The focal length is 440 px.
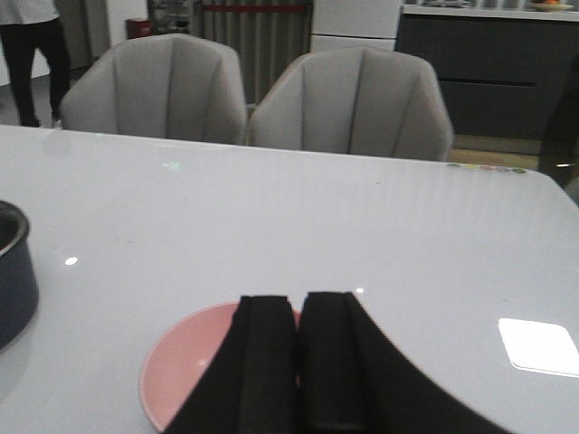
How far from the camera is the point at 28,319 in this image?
16.12 inches

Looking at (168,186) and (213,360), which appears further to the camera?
(168,186)

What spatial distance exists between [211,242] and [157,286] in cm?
10.4

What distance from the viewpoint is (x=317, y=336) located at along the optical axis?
94 millimetres

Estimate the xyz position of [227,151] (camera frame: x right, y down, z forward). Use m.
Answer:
(-0.117, -0.109, 0.875)

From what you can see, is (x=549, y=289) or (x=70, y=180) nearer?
(x=549, y=289)

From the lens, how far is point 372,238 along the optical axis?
585mm

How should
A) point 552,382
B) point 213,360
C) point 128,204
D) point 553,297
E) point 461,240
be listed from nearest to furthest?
1. point 213,360
2. point 552,382
3. point 553,297
4. point 461,240
5. point 128,204

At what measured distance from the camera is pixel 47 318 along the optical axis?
423mm

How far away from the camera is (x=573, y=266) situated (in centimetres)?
54.1

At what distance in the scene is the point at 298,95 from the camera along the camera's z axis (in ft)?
3.716

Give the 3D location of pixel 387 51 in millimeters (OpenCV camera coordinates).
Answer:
(256, -394, 1139)

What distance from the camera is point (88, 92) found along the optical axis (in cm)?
115.9

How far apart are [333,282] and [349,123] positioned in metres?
0.735

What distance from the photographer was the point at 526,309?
464 millimetres

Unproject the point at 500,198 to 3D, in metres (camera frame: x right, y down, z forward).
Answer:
(0.338, -0.013, 0.709)

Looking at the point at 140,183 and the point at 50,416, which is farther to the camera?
the point at 140,183

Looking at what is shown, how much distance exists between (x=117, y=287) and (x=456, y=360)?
340 millimetres

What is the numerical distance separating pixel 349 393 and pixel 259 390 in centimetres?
1.6

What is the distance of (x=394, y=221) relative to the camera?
0.629 meters

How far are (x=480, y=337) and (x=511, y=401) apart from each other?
7.4 cm

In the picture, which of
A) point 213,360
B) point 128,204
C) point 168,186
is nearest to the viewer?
point 213,360

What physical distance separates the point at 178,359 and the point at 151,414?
0.069 metres
